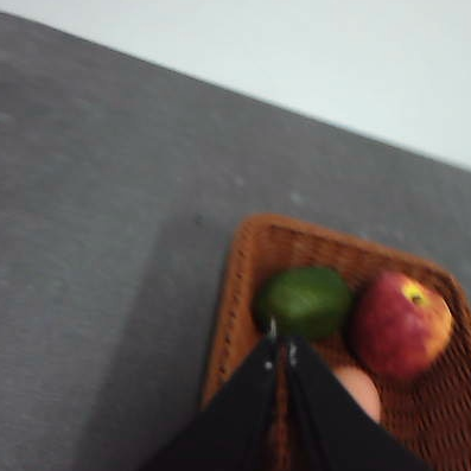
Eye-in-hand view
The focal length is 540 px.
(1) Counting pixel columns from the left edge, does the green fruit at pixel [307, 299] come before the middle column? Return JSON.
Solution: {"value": "no"}
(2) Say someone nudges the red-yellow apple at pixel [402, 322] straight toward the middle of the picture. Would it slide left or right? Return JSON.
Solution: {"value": "left"}
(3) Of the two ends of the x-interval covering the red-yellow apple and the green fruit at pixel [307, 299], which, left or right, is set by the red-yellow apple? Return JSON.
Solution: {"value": "right"}
